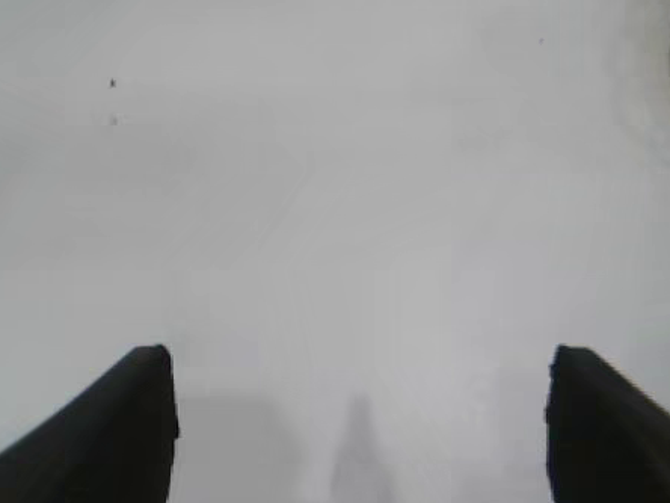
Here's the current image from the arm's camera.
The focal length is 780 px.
distance the point at (x=646, y=203) to the point at (x=249, y=186) (cm): 16.9
the point at (x=249, y=186) camera distance (cm): 32.8
the point at (x=133, y=182) z distance from camera (cm): 32.8
